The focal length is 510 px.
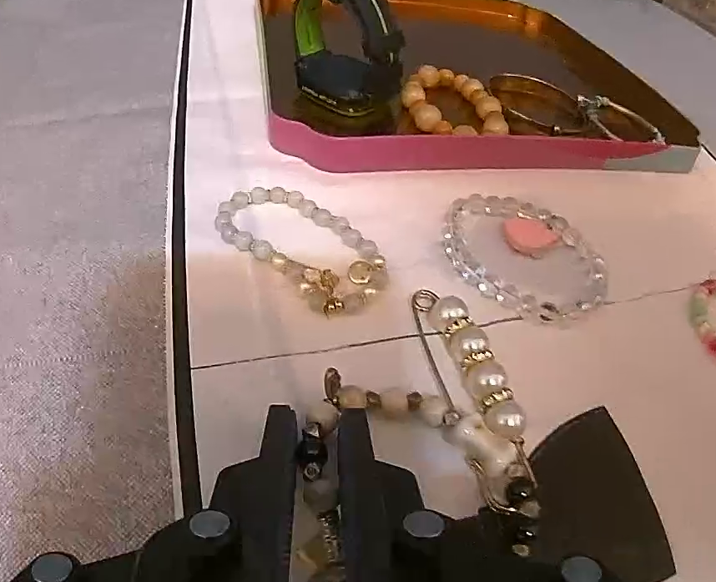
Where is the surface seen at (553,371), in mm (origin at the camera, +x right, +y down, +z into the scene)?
(61, 25, 151)

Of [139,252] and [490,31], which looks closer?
[139,252]

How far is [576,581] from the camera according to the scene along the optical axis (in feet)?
0.212

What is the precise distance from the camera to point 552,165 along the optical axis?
22.7 cm

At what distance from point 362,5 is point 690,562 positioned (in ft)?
0.811

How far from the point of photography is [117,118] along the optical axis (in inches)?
9.08

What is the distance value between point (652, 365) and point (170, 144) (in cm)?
21.7

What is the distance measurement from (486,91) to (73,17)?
1.169 feet

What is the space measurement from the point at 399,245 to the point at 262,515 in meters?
0.117

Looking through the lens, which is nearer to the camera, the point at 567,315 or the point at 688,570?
the point at 688,570

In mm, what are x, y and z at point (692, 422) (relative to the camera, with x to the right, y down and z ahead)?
(112, 43, 141)

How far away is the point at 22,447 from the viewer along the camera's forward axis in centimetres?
11.5

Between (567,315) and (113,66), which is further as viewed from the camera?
(113,66)

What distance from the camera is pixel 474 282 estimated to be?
17.3cm

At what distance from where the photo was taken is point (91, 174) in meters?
0.197

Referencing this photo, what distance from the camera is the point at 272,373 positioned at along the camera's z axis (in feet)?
0.465

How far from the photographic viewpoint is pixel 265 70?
9.38 inches

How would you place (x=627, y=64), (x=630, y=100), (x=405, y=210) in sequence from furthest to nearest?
(x=627, y=64), (x=630, y=100), (x=405, y=210)

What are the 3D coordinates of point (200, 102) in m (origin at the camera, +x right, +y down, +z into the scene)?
(-0.080, -0.098, 0.244)

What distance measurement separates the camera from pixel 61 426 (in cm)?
12.2

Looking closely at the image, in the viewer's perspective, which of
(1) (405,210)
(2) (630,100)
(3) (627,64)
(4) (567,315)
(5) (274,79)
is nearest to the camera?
(4) (567,315)

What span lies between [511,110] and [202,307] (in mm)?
190

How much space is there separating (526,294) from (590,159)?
103 mm
